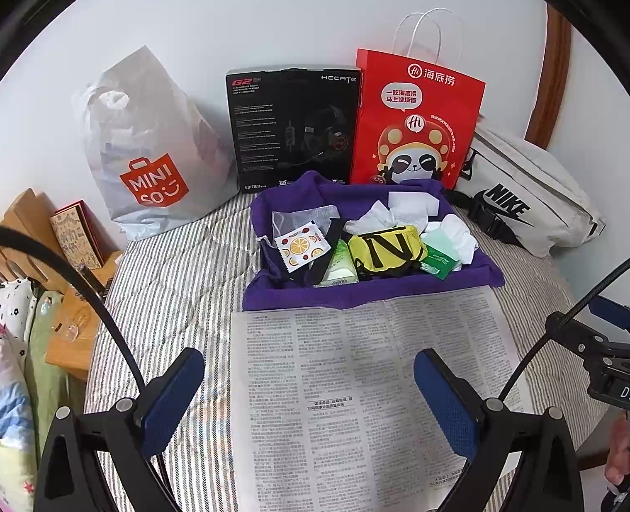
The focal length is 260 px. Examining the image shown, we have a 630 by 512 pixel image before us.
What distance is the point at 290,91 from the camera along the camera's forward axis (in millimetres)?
335

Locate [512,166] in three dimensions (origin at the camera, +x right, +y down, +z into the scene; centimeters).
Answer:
(38.4, -18.3, 36.3)

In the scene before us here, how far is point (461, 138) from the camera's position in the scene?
0.39m

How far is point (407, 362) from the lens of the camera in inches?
10.29

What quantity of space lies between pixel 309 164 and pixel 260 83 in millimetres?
173

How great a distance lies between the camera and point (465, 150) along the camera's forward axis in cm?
40.9

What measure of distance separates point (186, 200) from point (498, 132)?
1.900 ft

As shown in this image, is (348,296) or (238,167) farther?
(238,167)

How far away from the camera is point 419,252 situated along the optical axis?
324 millimetres

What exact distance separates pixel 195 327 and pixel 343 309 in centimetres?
18.8

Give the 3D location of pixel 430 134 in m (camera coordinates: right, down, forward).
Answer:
(0.207, -0.223, 0.388)

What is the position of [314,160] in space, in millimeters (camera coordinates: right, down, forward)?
(-1, -171, 435)

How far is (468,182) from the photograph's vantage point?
44.6 cm

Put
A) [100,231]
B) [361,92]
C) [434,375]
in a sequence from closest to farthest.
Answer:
[434,375] → [361,92] → [100,231]

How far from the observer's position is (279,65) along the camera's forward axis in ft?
1.14

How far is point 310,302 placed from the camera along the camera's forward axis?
297mm

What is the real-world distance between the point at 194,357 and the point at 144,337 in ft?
0.84

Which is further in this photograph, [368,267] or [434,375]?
[368,267]

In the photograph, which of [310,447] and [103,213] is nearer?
[310,447]

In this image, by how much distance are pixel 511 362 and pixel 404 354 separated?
0.17 m

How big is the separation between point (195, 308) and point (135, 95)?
286 mm

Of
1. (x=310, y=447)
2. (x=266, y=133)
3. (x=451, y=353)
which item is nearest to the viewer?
(x=310, y=447)

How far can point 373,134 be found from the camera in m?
0.40
